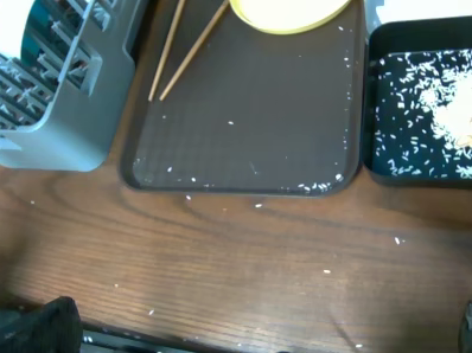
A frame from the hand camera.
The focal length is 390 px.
Query: Where does the black tray seen at (427,47) sit laterally compared with the fingertips in cm?
Result: right: 18.1 cm
Query: How far past the fingertips, in the pointing direction, is the black tray seen at (427,47) in cm?
Result: 38.9 cm
Query: Estimate the vertical offset, in the gripper's frame, from the end-effector axis to the black tray seen at (427,47). Measure in cm.
Result: up: 4.1 cm
